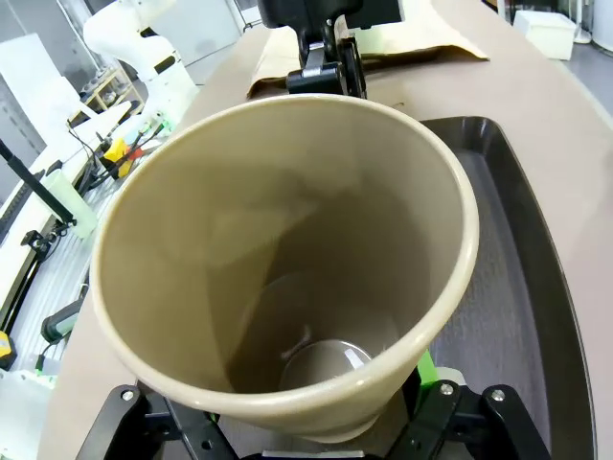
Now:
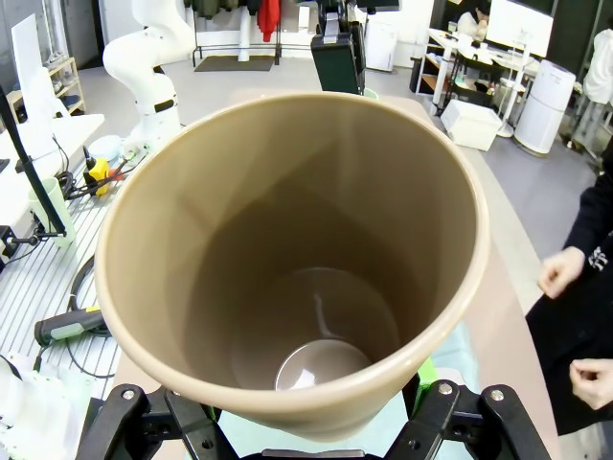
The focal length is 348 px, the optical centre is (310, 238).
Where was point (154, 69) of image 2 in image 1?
[142, 34]
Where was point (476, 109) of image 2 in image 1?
[545, 16]
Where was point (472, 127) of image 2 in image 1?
[547, 35]
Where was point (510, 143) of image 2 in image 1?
[591, 49]
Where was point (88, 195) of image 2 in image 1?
[111, 179]
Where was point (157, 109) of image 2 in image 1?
[158, 71]
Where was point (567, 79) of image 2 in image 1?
out of view
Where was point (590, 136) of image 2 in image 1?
out of view
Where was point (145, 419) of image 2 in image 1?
on the gripper
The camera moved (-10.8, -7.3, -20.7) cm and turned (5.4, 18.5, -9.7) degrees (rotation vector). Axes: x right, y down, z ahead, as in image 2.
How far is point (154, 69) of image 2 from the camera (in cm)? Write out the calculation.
Same point in image 1: (142, 34)
Lens distortion: too large to triangulate
Depth ≈ 76.3 cm
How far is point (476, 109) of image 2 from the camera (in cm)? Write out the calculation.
Same point in image 1: (545, 16)
Lens distortion: too large to triangulate
Depth ≈ 246.7 cm
